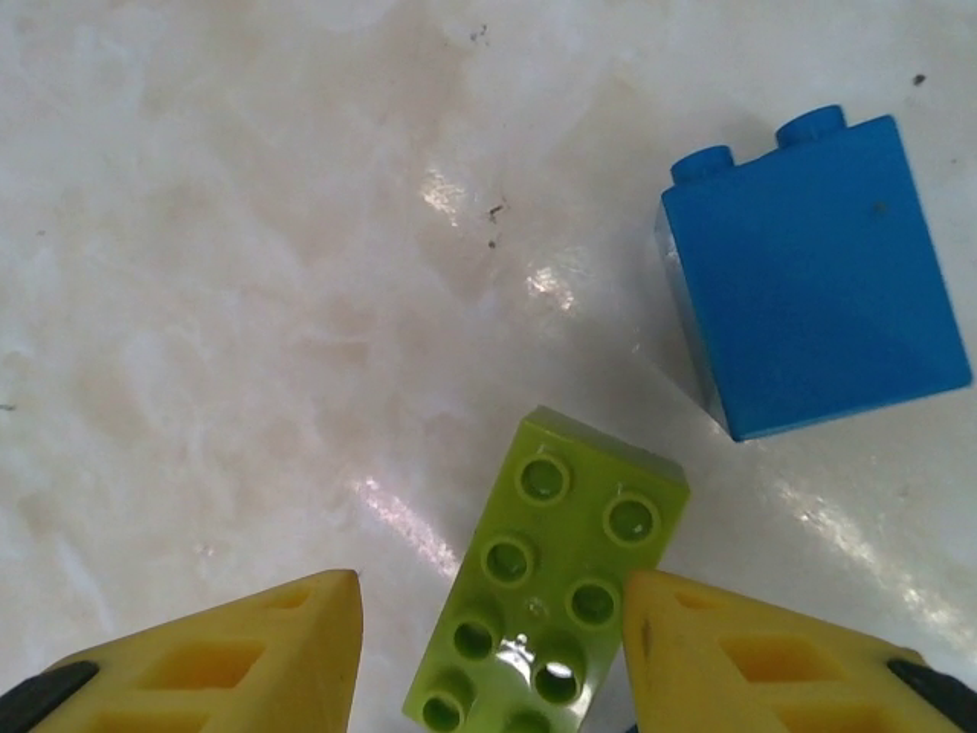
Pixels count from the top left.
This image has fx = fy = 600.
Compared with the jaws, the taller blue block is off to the right.
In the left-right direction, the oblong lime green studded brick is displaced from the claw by 0.9 centimetres to the right.
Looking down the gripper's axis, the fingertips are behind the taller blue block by 1.2 centimetres.
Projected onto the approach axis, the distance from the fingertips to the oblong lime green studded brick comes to 1.0 centimetres.
